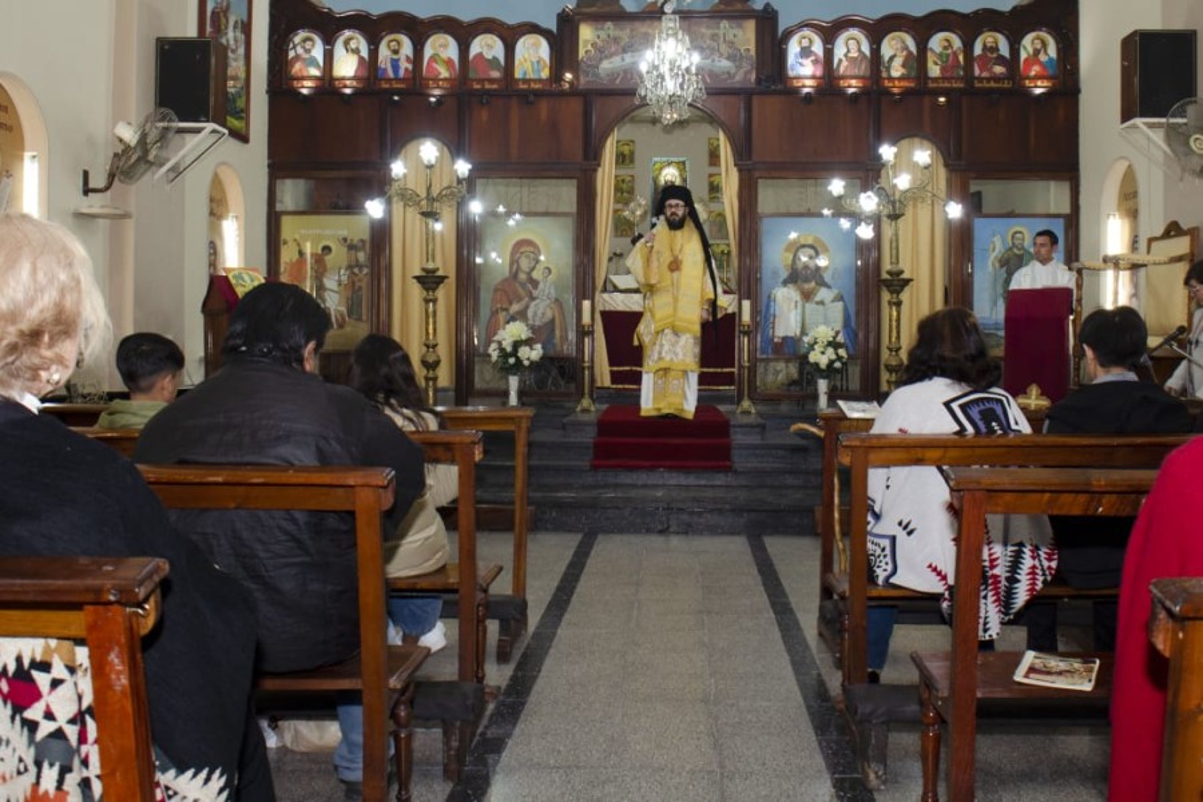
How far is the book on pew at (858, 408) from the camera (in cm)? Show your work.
Endpoints: (837, 406), (880, 408)
True size ~ 23.1 cm
Size in pixels = sqrt((880 - 837)**2 + (408 - 406)**2) = 43 px
Focal length ~ 1190 px
Depth = focal length * true size / size in pixels = 1190 * 23.1 / 43 = 639.3 cm
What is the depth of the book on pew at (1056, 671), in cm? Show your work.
Endpoints: (1017, 666), (1097, 676)
True size ~ 22.7 cm
Size in pixels = sqrt((1097 - 1017)**2 + (676 - 666)**2) = 81 px
Depth = focal length * true size / size in pixels = 1190 * 22.7 / 81 = 333.5 cm
